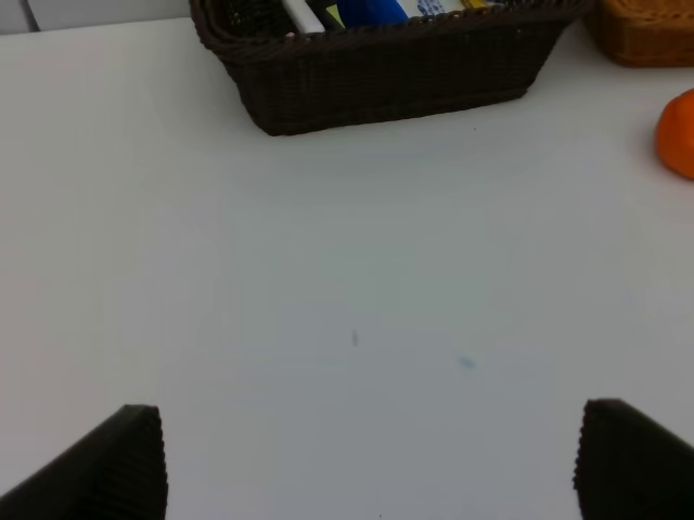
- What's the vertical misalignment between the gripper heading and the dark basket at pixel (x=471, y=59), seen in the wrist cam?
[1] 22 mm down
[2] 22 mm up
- 2
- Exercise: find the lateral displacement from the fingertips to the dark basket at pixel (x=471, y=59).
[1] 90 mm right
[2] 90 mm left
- 1
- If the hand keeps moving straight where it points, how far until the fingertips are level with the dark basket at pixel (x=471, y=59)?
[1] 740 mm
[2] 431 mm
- 2
